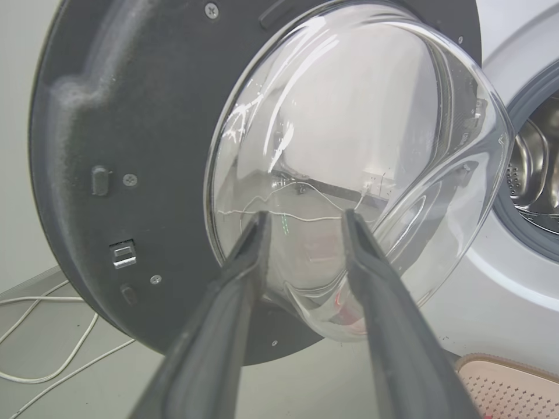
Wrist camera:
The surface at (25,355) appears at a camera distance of seven hundred nineteen millimetres.
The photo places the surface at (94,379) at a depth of six hundred sixty-two millimetres.
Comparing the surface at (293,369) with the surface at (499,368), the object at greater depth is the surface at (293,369).
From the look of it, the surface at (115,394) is six hundred thirty-one millimetres from the camera.
